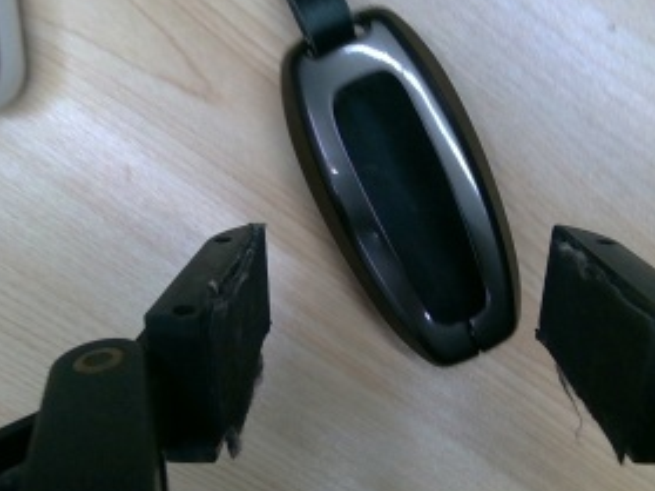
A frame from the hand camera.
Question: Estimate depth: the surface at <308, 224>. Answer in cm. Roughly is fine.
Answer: roughly 14 centimeters

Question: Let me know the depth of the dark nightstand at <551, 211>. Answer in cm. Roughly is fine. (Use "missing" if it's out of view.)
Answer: missing

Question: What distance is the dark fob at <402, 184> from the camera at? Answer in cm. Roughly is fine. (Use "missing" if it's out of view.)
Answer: roughly 12 centimeters

